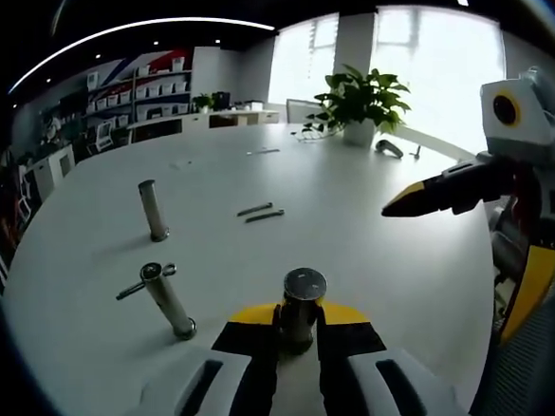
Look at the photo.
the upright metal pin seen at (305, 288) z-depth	0.086 metres.
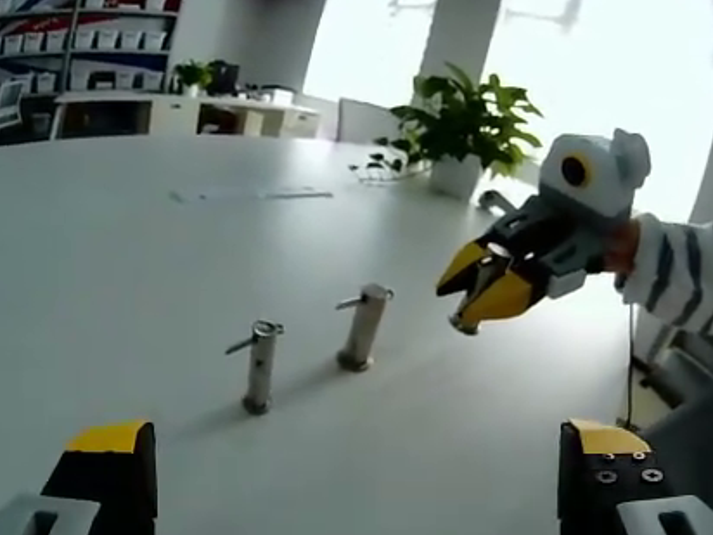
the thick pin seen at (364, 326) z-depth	0.254 metres.
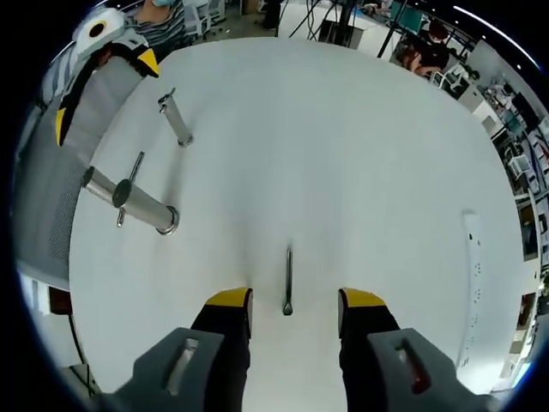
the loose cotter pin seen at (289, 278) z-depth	0.129 metres.
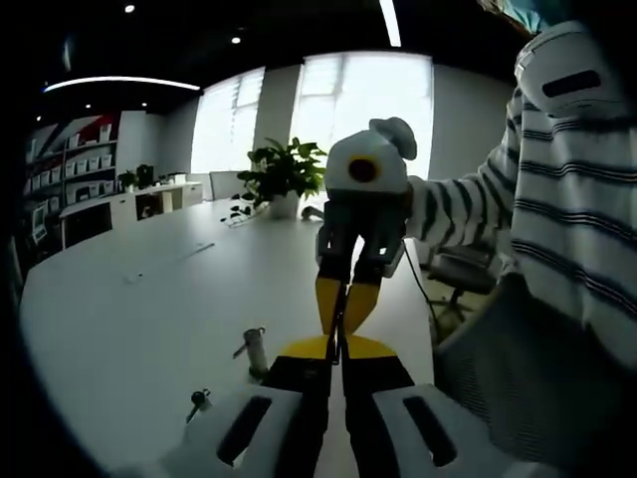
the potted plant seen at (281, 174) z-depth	0.826 metres.
